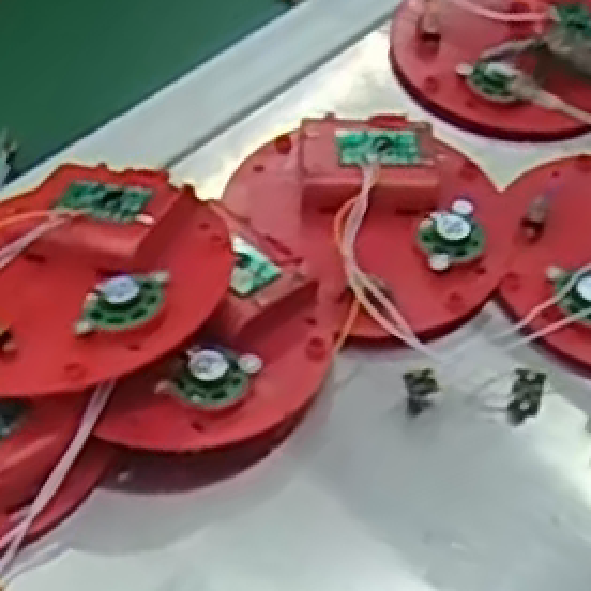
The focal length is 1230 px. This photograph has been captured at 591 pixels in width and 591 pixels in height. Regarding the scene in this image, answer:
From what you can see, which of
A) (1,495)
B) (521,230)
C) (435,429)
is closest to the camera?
(1,495)

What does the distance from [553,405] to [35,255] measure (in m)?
0.204

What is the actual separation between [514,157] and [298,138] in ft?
0.358

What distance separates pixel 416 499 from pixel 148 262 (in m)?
0.130

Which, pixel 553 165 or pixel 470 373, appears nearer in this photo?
pixel 470 373

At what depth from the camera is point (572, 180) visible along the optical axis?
0.551m

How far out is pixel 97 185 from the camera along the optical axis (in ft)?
1.568

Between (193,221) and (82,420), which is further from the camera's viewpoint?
(193,221)

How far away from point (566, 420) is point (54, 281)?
19.8cm

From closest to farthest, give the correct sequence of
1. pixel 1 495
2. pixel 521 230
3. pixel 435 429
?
pixel 1 495 → pixel 435 429 → pixel 521 230

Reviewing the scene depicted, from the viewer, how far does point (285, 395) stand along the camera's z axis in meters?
0.457

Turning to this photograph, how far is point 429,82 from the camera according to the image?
0.593 meters

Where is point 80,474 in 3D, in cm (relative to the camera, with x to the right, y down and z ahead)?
(-7.3, 6.0, 43.1)

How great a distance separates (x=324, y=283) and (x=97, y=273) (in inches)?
3.71

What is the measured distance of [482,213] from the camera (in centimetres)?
52.7

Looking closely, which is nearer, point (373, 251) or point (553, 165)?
point (373, 251)

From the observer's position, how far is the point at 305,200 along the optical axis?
0.528 metres

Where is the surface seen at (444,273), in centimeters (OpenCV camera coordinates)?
(6.1, -0.9, 50.7)

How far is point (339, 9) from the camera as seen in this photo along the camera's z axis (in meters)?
0.646

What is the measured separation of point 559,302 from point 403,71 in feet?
0.551

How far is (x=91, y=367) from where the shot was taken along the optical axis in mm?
424

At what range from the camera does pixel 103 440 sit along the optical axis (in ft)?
1.419

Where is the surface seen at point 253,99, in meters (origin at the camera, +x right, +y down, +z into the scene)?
(-0.022, -0.102, 0.636)
